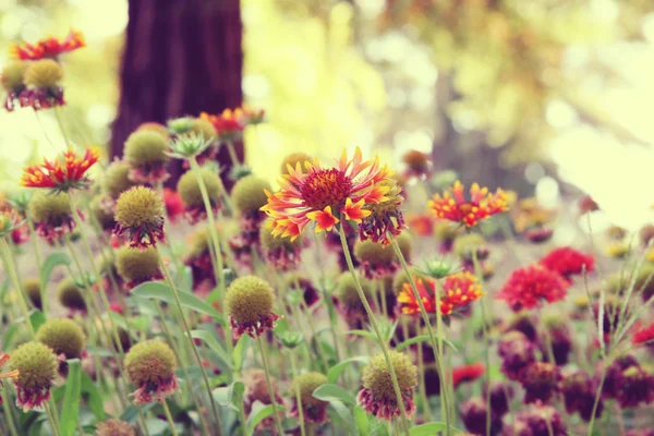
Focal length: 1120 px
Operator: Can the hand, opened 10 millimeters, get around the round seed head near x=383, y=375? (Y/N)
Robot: N
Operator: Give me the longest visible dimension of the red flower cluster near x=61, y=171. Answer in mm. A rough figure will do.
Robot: 44 millimeters
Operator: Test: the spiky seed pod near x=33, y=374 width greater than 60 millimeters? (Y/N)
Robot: N
